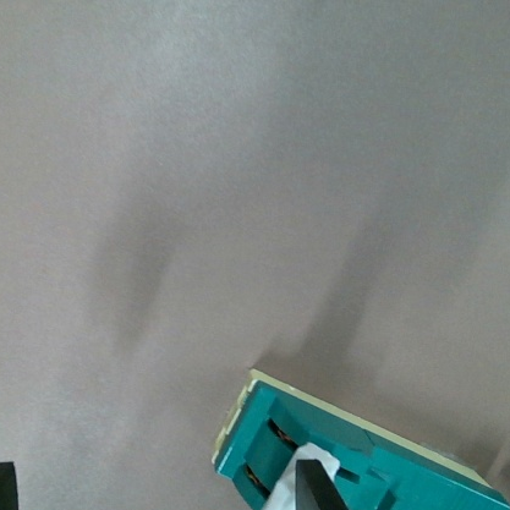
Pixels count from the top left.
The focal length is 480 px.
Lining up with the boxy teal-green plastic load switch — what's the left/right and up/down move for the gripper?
Right 0.094 meters, down 0.017 meters.
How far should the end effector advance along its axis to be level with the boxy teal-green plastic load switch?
Approx. 0.024 meters.
